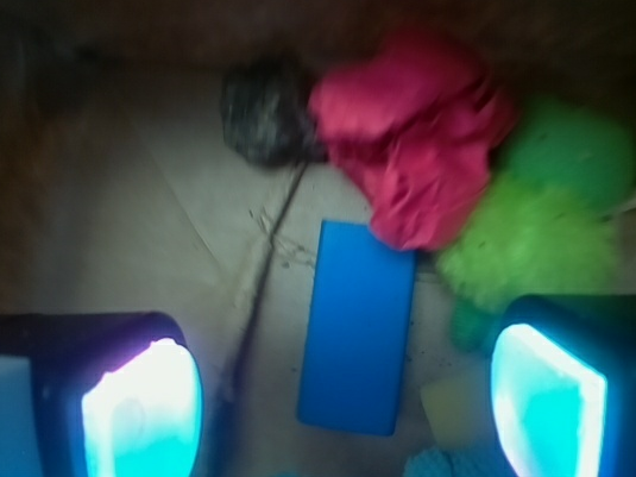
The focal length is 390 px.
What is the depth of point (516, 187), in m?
0.094
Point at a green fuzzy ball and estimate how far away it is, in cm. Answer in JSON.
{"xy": [539, 234], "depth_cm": 8.9}
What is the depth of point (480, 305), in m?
0.098
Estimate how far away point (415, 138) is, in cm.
9.2
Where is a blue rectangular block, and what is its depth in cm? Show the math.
Position in the image: (357, 325)
Endpoints: (310, 322), (408, 336)
Size in pixels = sqrt((408 - 310)^2 + (336 - 322)^2) = 99 px
True size: about 2.9 cm
Depth = focal length * true size / size in pixels = 390 * 2.9 / 99 = 11.4 cm
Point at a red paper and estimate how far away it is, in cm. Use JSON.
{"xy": [414, 139], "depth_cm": 9.2}
